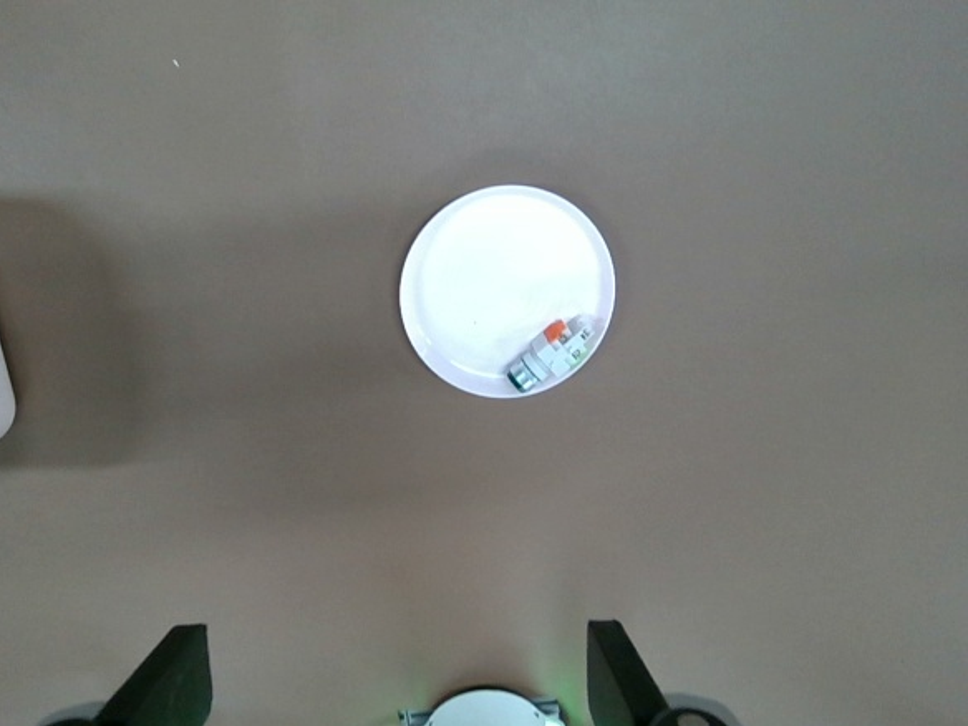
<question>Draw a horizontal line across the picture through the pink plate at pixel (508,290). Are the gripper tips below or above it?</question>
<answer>below</answer>
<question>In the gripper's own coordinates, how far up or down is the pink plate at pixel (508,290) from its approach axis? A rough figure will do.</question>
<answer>up: 11 centimeters</answer>
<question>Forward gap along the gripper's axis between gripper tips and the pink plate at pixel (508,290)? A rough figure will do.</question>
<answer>42 centimeters</answer>
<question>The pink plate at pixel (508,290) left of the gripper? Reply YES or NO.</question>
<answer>NO</answer>
